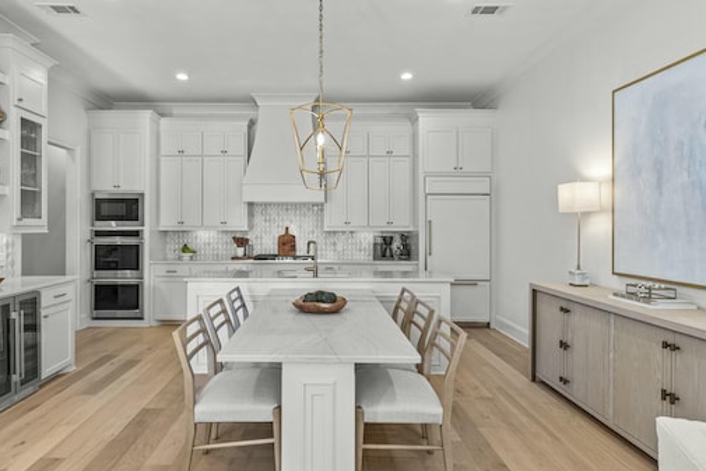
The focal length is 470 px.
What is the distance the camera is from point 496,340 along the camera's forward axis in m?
5.34

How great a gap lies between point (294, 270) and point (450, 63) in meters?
2.72

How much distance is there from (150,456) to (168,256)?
407cm

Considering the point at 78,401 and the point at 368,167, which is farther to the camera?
the point at 368,167

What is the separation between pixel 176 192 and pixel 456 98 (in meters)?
3.90

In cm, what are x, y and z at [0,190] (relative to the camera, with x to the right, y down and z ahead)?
(-271, -34, 342)

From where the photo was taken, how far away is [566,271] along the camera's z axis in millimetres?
4352

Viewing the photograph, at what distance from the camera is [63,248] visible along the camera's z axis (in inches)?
215

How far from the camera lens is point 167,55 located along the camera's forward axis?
4.47 m

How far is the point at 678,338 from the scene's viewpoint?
2517mm

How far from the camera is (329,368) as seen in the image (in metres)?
2.05

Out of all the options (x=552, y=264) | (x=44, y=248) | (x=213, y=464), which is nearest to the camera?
(x=213, y=464)

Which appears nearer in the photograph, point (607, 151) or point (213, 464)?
point (213, 464)

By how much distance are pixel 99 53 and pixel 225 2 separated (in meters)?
1.82

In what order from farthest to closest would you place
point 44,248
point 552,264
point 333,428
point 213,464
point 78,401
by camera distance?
1. point 44,248
2. point 552,264
3. point 78,401
4. point 213,464
5. point 333,428

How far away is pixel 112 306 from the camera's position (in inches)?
223

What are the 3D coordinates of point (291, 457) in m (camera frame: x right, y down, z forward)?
(-0.27, 0.95, 2.03)

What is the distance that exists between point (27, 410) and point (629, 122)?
4.65 metres

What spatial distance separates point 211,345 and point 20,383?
1841 millimetres

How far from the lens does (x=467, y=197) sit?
19.7ft

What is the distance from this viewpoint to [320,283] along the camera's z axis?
395cm

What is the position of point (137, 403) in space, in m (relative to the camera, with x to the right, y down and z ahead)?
(-1.57, 1.22, 3.35)

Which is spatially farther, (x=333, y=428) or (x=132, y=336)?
(x=132, y=336)
